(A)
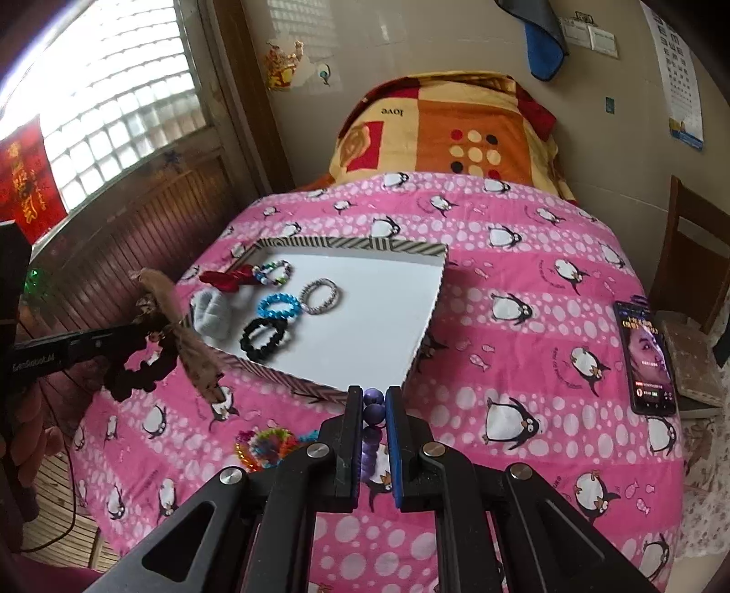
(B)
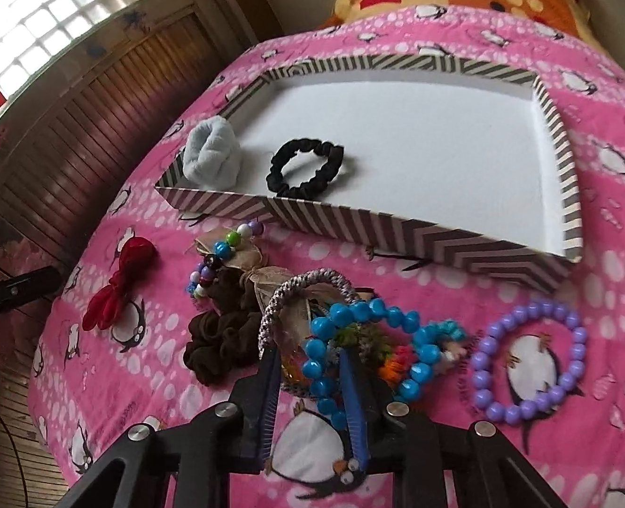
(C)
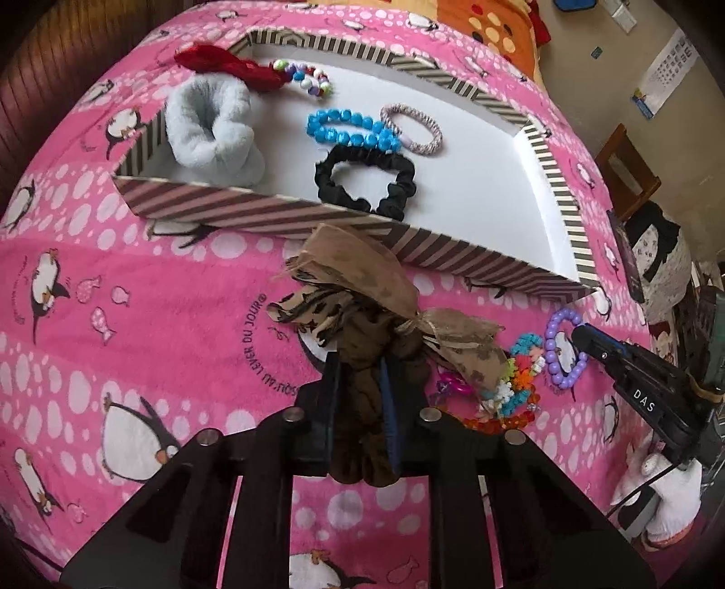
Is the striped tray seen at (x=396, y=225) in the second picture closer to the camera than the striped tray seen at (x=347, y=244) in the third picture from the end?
yes

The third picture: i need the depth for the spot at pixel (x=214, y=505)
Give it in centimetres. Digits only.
4.8

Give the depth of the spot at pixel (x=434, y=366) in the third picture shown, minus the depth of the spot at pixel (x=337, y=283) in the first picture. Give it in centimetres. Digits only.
-24.6

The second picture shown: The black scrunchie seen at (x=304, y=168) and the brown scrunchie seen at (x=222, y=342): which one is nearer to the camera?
brown scrunchie

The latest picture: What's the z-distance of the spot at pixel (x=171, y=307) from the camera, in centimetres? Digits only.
11.6

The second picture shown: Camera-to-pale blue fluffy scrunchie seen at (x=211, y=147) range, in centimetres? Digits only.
23.4

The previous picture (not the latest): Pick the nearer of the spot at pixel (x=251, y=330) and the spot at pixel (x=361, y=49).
spot at pixel (x=251, y=330)

